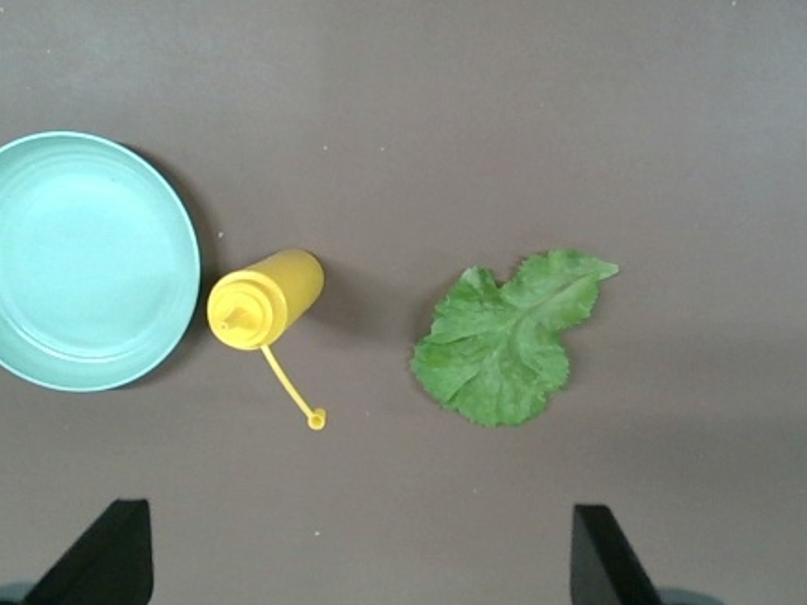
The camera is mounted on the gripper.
> Can you tell how far the green lettuce leaf is from the camera?
[A] 25.6 cm
[B] 54.5 cm
B
> How wide should I open the fingers to get around the green lettuce leaf?
[A] 14.8 cm
[B] 10.1 cm
B
